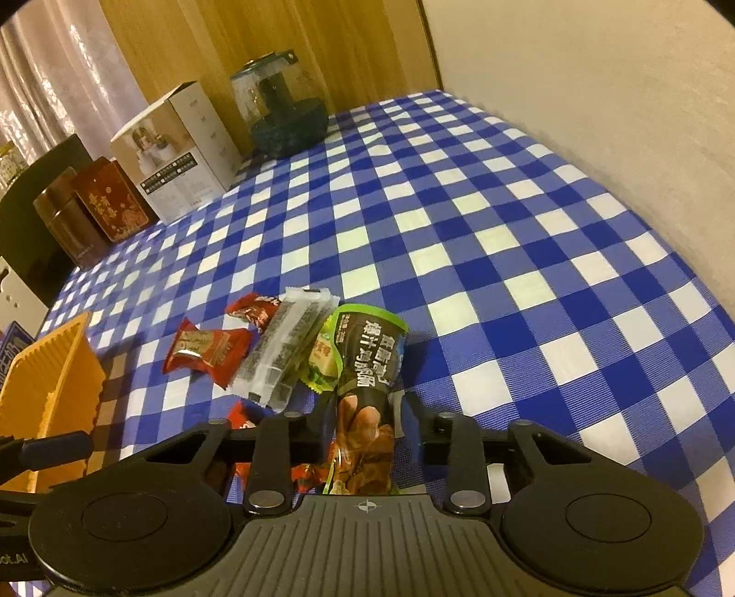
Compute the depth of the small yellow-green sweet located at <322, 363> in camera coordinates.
Roughly 0.203m from the viewpoint.

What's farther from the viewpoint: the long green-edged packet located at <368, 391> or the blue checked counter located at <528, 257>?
The blue checked counter is further.

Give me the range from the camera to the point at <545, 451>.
The camera is 0.076m from the point at <545, 451>.

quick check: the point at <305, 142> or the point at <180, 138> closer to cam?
Looks like the point at <180, 138>.

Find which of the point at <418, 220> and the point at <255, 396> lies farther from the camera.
It would be the point at <418, 220>.

